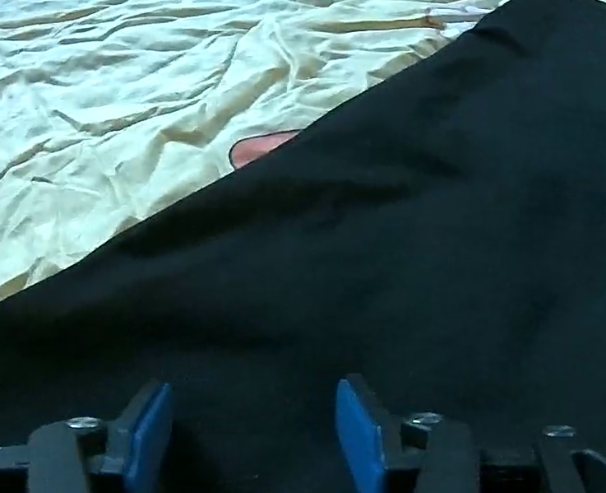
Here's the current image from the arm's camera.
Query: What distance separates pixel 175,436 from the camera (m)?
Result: 0.149 m.
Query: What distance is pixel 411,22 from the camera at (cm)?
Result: 33.8 cm.
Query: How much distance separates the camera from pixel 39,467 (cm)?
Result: 8.3 cm.
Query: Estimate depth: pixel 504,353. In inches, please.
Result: 6.3 in.
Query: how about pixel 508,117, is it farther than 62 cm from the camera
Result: Nope.
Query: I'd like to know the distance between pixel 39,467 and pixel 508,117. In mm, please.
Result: 232 mm.
